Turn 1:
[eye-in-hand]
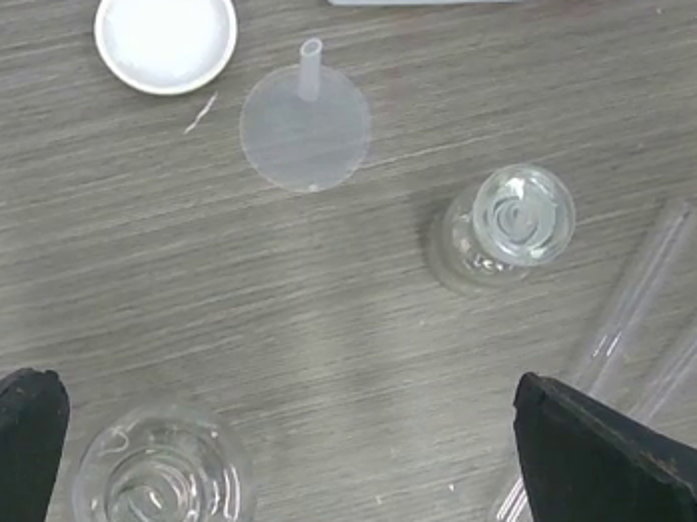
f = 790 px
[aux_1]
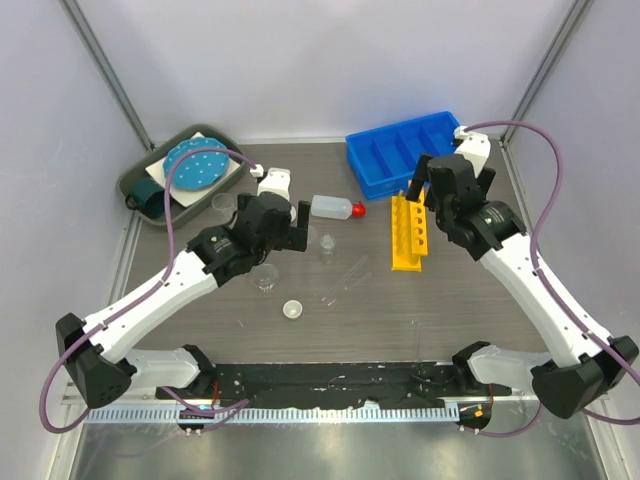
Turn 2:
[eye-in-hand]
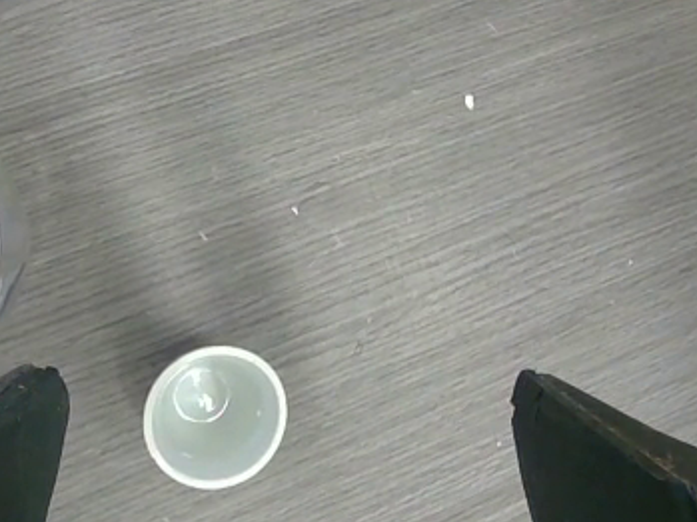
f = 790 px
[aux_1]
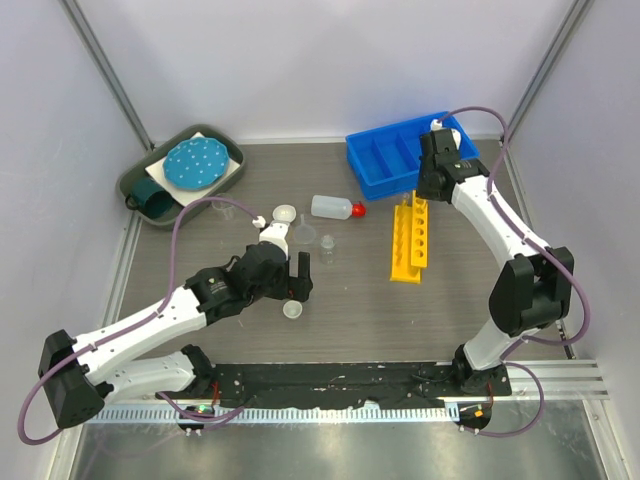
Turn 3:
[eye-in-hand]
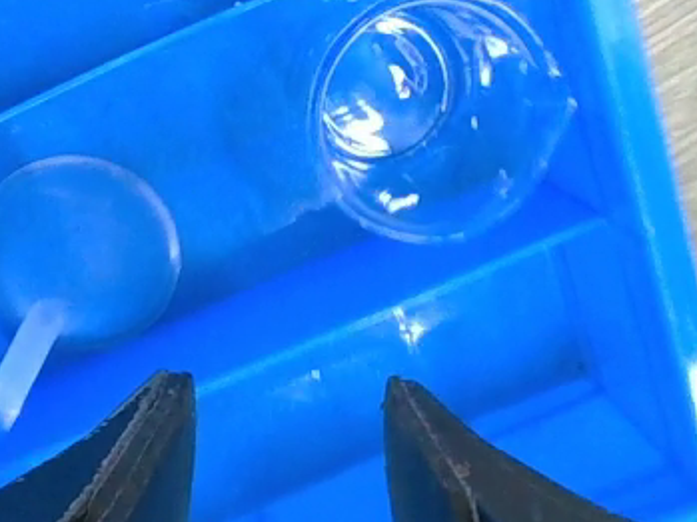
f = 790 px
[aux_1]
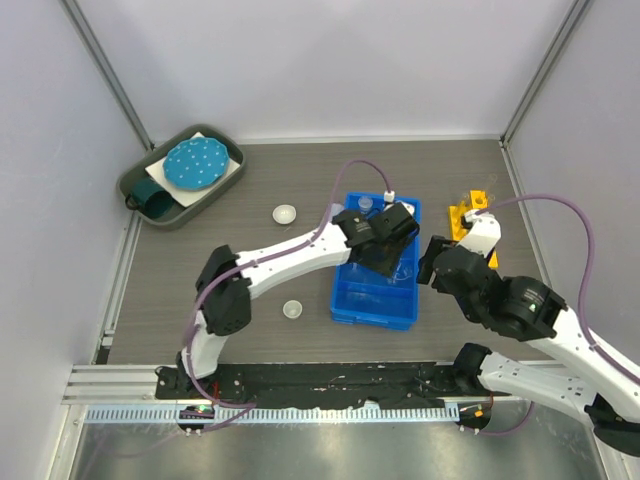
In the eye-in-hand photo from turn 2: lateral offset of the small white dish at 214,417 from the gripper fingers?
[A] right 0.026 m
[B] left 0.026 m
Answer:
B
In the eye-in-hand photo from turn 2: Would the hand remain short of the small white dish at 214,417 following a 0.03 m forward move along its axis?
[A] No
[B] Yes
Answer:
B
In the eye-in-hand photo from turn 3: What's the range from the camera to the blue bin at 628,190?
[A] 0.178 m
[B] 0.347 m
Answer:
A
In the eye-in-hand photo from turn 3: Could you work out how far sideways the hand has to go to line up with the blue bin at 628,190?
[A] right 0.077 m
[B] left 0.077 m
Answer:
A
